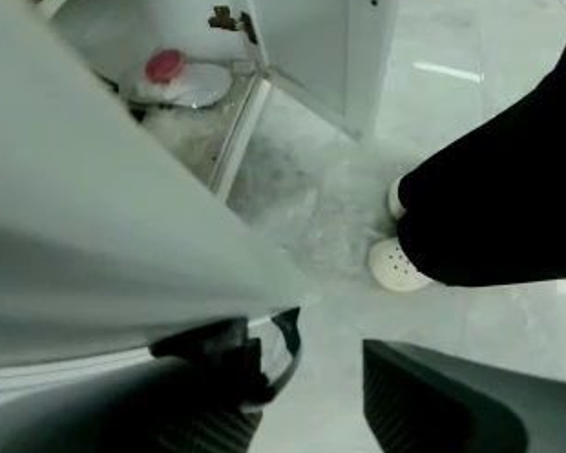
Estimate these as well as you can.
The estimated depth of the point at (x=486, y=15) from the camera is 72 cm.
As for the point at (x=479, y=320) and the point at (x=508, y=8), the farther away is the point at (x=508, y=8).
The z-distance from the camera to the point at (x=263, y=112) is 75 cm.
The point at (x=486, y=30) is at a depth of 70 cm.
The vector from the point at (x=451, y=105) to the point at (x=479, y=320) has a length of 60 cm.
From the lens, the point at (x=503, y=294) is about 53 cm away.
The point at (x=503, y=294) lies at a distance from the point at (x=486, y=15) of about 106 cm.
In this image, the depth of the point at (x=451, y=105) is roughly 66 cm.
